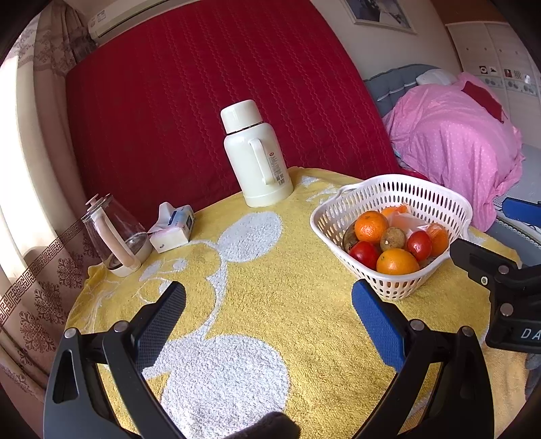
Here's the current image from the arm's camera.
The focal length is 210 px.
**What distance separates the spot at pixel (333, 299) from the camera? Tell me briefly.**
Estimated at 8 in.

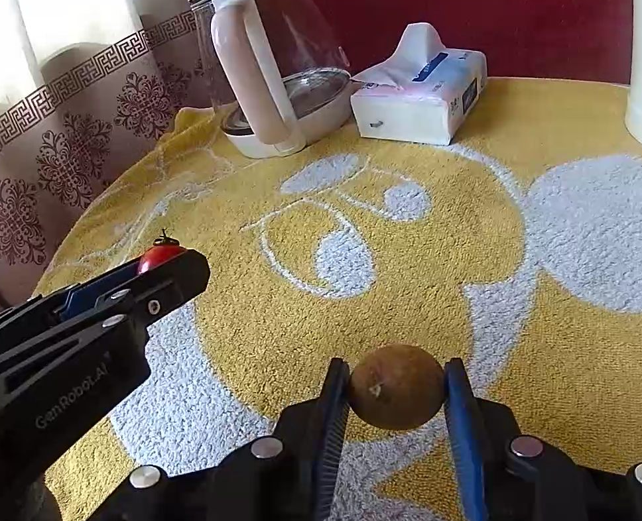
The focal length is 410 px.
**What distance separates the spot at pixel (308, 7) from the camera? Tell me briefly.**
Estimated at 14 in.

